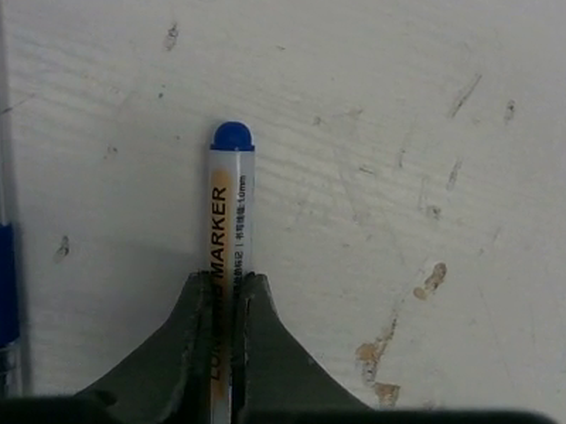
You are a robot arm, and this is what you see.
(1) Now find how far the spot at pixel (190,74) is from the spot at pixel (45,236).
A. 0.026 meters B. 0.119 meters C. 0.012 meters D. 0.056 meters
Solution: D. 0.056 meters
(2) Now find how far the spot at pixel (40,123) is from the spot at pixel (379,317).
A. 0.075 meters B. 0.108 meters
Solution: B. 0.108 meters
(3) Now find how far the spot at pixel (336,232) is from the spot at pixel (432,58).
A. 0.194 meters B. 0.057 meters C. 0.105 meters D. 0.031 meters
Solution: B. 0.057 meters
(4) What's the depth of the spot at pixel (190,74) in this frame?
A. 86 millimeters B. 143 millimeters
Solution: B. 143 millimeters
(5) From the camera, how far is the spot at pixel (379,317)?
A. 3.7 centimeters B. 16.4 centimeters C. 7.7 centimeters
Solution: B. 16.4 centimeters
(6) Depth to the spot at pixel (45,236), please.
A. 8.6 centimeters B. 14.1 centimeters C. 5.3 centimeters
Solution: B. 14.1 centimeters
